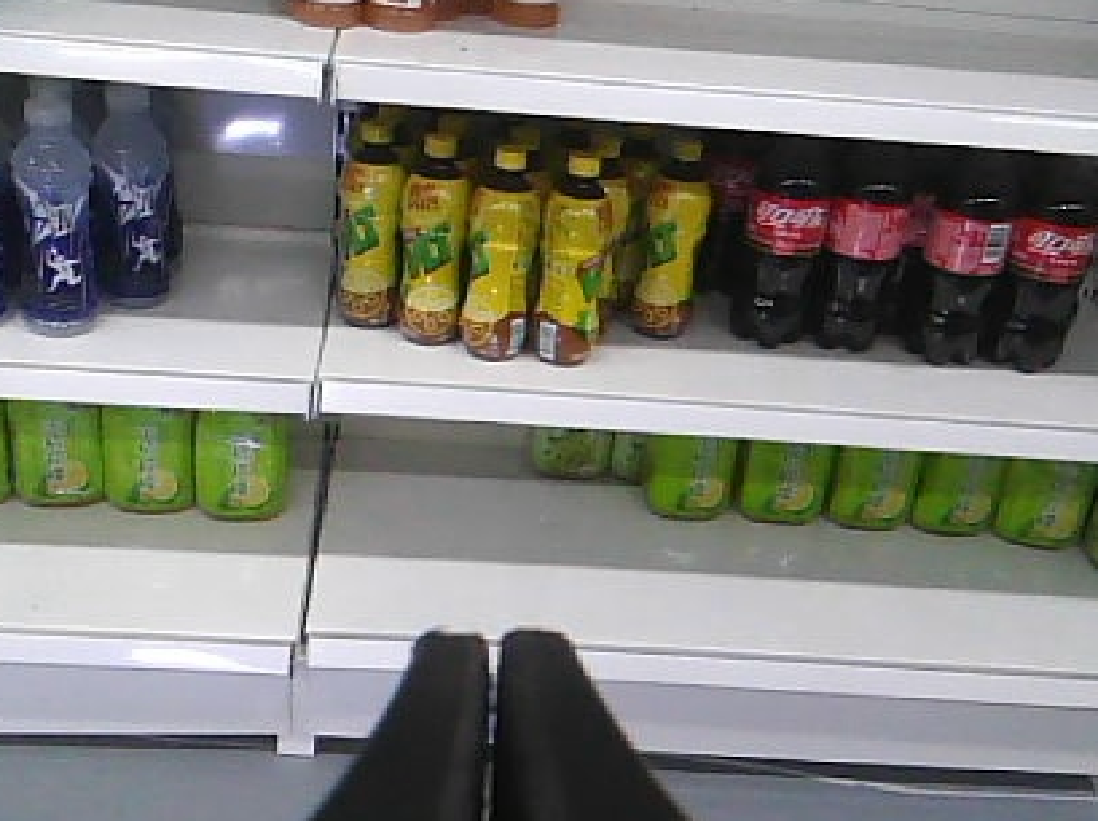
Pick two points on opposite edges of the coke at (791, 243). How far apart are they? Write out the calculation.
True span ≈ 7.4 cm
Opposite edges: (747, 234), (820, 249)
Span in pixels = sqrt((820 - 747)^2 + (249 - 234)^2) = 75 px
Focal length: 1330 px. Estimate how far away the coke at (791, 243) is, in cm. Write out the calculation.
Depth = focal length * true span / span in pixels = 1330 * 7.4 / 75 = 131.2 cm
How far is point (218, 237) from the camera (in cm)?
150.8
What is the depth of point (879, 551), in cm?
151.4
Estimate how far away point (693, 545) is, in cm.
148.7
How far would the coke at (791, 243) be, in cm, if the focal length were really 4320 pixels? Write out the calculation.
Depth = focal length * true span / span in pixels = 4320 * 7.4 / 75 = 426.2 cm
